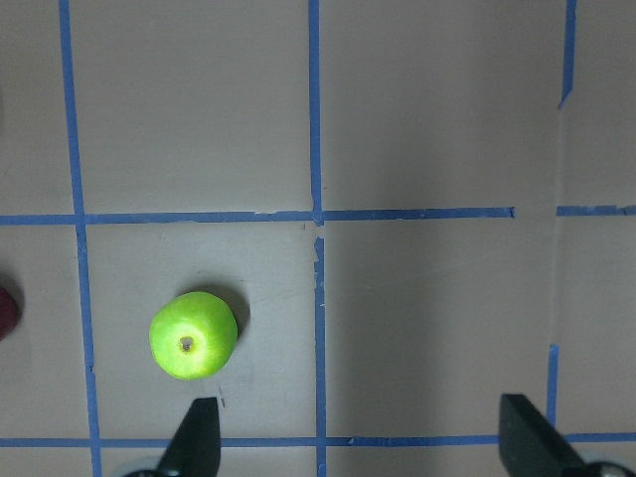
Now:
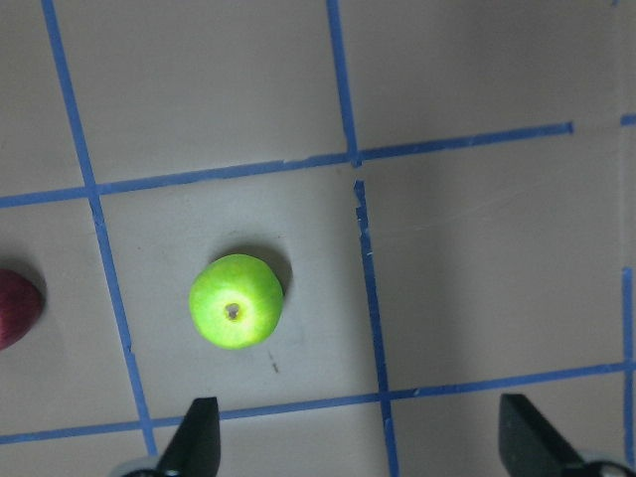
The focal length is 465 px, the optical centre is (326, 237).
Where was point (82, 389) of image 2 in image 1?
[41, 401]
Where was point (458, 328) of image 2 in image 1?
[398, 384]
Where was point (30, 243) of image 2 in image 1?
[16, 260]
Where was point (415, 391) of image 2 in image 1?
[351, 439]
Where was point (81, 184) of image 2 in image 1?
[72, 212]
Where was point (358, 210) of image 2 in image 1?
[316, 264]
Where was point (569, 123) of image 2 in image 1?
[511, 208]
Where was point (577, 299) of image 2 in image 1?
[510, 370]
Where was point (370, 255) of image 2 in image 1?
[322, 307]
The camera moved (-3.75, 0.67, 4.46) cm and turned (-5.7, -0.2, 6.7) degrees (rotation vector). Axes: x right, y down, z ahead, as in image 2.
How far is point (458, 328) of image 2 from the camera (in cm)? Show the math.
Match in image 1: (398, 384)
Lens distortion: small
Corrected for the turn = (398, 384) rotated by (5.7, 0.2, -6.7) degrees = (411, 326)
Parallax in x = 411 − 458 = -47 px
Pixels from centre = 411 − 326 = 85 px
Depth = (focal length × move right − pixels from centre × move ahead) ÷ parallax = (465 × (-3.75) − 85 × 4.46) ÷ (-47) = (-1743.75 − 379.1) ÷ (-47) = -2122.85 ÷ (-47) = 45.2 cm
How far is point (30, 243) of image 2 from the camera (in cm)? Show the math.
Match in image 1: (16, 260)
Lens distortion: small
Corrected for the turn = (16, 260) rotated by (5.7, 0.2, -6.7) degrees = (22, 250)
Parallax in x = 22 − 30 = -8 px, too small to triangulate
Depth by eye ≈ 43.4 cm
